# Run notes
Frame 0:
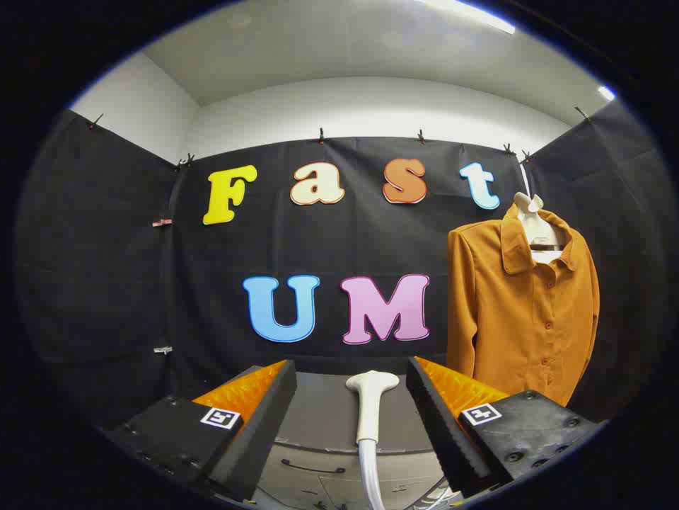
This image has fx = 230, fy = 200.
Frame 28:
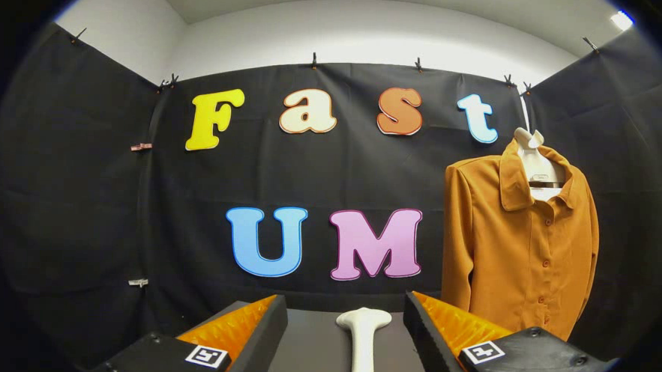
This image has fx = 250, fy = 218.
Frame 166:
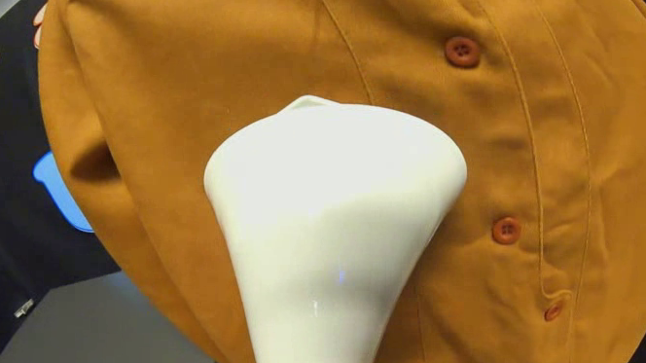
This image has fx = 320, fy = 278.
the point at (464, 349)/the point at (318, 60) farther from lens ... point at (464, 349)
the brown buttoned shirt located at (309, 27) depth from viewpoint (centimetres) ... 12.3
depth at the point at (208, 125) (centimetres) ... 14.0
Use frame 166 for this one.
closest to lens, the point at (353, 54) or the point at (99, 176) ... point at (353, 54)
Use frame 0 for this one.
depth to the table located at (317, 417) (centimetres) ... 34.8
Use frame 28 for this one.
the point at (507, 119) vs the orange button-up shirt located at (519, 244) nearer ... orange button-up shirt located at (519, 244)
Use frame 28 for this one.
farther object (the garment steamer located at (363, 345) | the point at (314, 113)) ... point at (314, 113)
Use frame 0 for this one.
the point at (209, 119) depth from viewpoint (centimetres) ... 114.6
